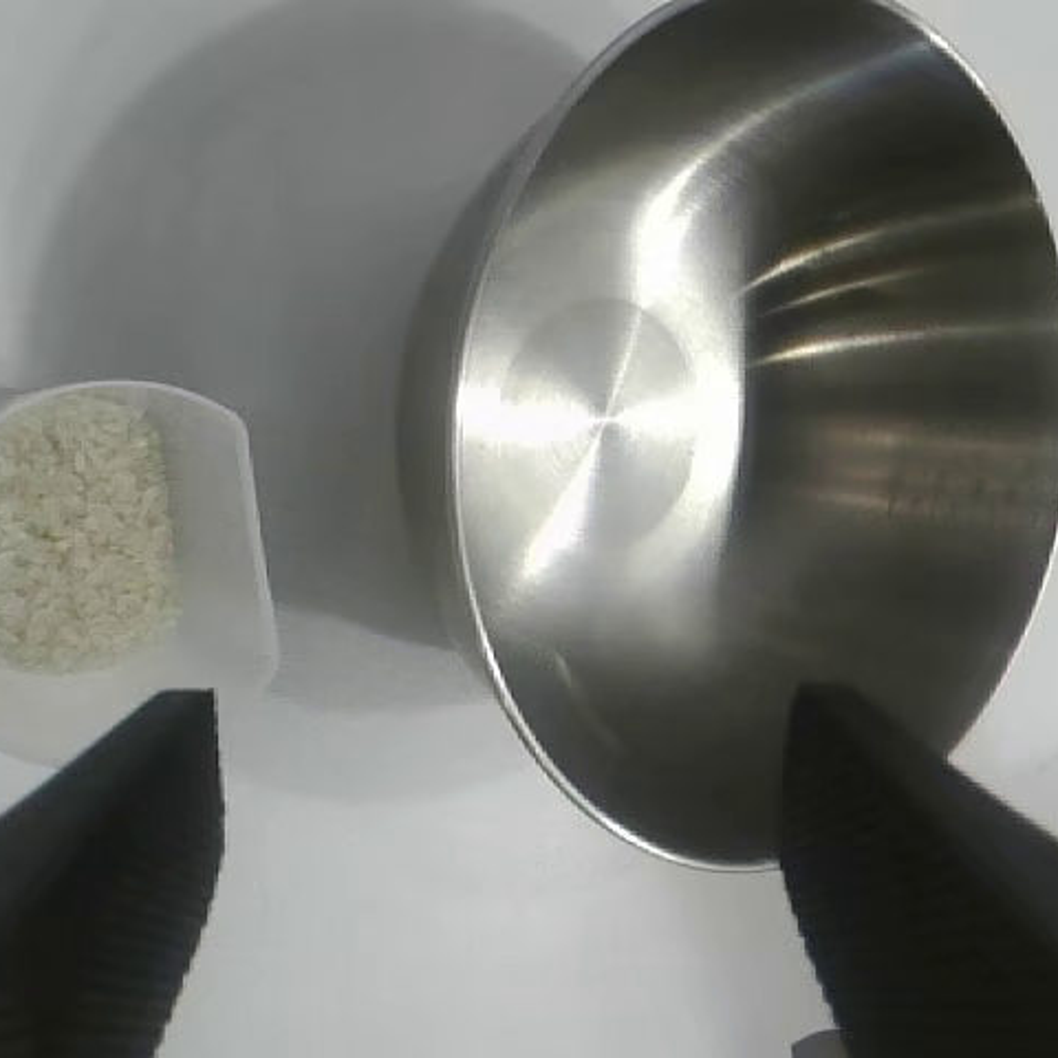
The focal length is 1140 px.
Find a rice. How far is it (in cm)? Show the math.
Position in the image: (42, 571)
Edges: (27, 407), (51, 671)
Apparent size = sqrt((51 - 27)^2 + (671 - 407)^2) = 265 px
Real size ≈ 5.5 cm
Distance = focal length * real size / apparent size = 1140 * 5.5 / 265 = 23.7 cm
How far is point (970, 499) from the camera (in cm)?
32.6
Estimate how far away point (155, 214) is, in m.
0.264
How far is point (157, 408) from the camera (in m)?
0.252
